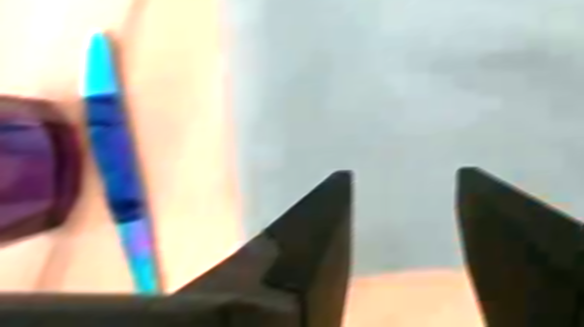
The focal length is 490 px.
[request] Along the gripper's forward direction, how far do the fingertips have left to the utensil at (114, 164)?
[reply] The utensil at (114, 164): 83 mm.
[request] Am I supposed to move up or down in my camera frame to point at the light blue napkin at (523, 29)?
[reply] Go up to aim at the light blue napkin at (523, 29).
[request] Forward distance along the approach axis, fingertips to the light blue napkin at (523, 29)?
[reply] Still 52 mm.
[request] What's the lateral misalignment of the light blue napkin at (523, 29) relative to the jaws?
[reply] Just about 39 mm right.
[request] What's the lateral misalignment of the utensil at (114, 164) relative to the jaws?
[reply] Around 112 mm left.
